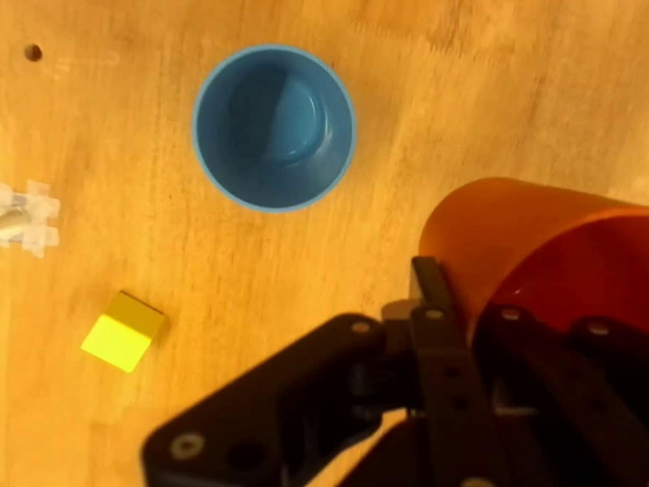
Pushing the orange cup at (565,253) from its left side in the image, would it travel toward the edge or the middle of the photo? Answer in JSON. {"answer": "the edge"}
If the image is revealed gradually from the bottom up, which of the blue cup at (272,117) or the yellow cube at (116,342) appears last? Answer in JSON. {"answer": "the blue cup"}
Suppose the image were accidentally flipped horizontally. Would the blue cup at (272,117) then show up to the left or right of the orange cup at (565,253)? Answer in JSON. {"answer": "right"}
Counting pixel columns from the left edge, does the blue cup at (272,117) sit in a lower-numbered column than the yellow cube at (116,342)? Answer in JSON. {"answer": "no"}
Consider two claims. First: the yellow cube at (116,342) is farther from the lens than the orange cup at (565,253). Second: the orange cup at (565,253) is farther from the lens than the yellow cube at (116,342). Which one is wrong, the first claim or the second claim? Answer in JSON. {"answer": "the second claim"}
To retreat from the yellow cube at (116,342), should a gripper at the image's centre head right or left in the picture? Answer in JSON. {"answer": "right"}
